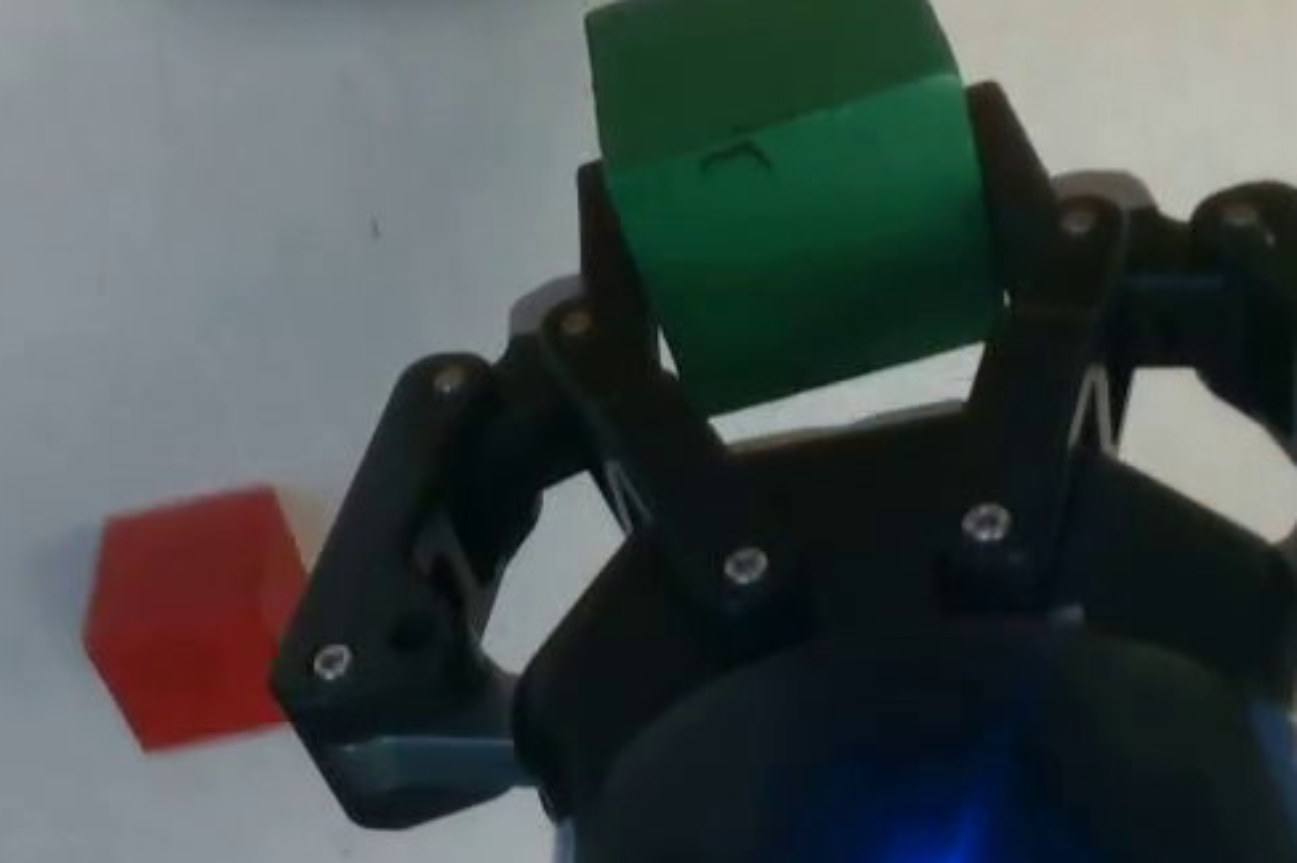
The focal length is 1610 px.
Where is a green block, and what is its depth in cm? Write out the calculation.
Pixel: (805, 209)
Opposite edges: (622, 220), (964, 120)
Size in pixels = √((964 - 622)² + (220 - 120)²) = 356 px
True size ≈ 4.1 cm
Depth = focal length · true size / size in pixels = 1610 · 4.1 / 356 = 18.5 cm
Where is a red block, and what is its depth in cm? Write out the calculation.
Pixel: (201, 579)
Opposite edges: (174, 504), (222, 736)
Size in pixels = √((222 - 174)² + (736 - 504)²) = 237 px
True size ≈ 6.7 cm
Depth = focal length · true size / size in pixels = 1610 · 6.7 / 237 = 45.5 cm
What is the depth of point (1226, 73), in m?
0.414
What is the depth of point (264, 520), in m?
0.458
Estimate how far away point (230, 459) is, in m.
0.462
